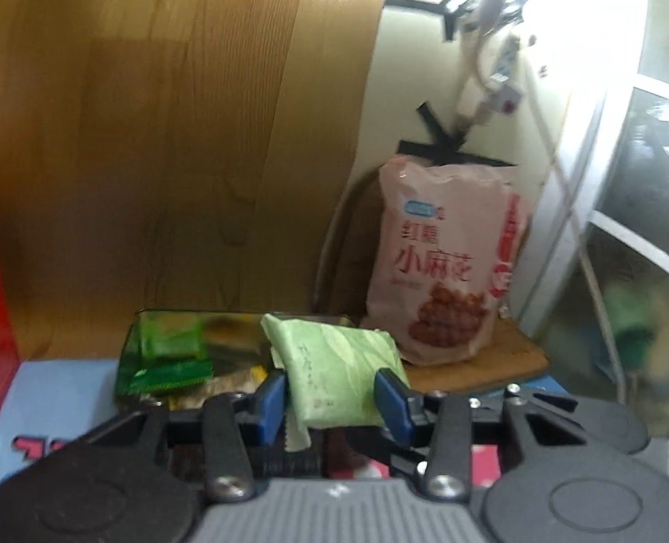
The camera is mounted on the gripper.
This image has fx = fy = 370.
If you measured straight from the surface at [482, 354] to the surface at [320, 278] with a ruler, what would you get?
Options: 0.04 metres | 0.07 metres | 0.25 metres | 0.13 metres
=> 0.25 metres
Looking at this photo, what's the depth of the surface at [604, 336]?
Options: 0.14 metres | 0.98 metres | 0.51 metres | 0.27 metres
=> 0.51 metres
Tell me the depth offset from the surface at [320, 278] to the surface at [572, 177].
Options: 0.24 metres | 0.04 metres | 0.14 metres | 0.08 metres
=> 0.08 metres
